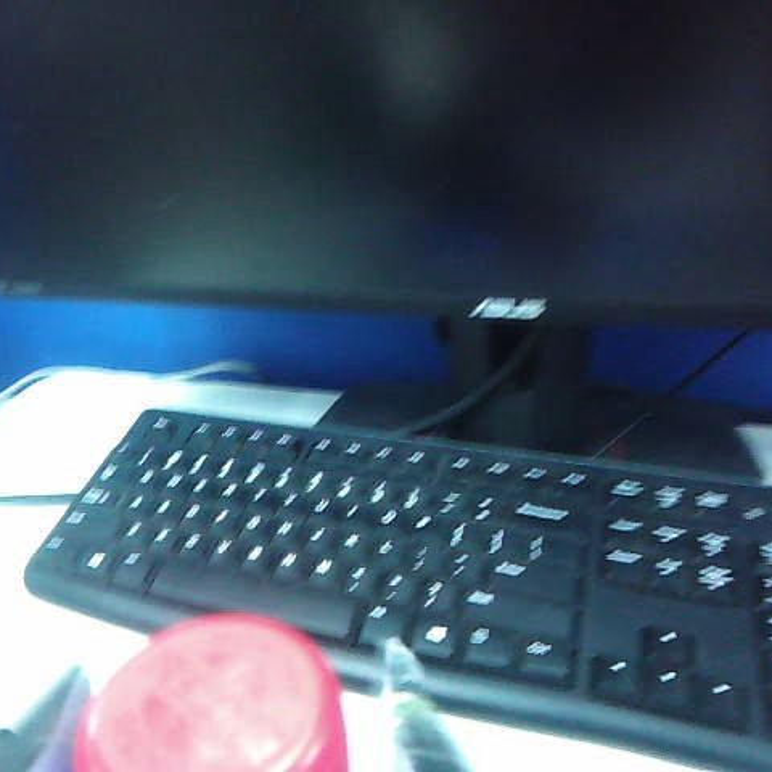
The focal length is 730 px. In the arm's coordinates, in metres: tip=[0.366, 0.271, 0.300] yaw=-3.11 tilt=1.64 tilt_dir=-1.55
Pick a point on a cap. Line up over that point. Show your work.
Cap: at (216, 697)
Going straight down, the gripper lands at: (237, 668)
Gap right in the image ≈ 0.001 m
Gap up in the image ≈ -0.011 m
Image right, in the arm's axes = (cos(yaw), sin(yaw)) = (cos(-3.11), sin(-3.11)) = (-1.000, -0.032)
Image up, in the arm's axes = (-sin(yaw), cos(yaw)) = (0.032, -1.000)
Move = gap right * image right + gap up * image up = 0.001 * (-1.000, -0.032) + (-0.011) * (0.032, -1.000) = (-0.001, 0.011) m
Target = tip + move = (0.366, 0.271) + (-0.001, 0.011) = (0.365, 0.282) m
Distance to move = sqrt((-0.001)^2 + 0.011^2) = 0.011 m
Already lined up (within 0.02 m)? 0.011 < 0.02, so yes
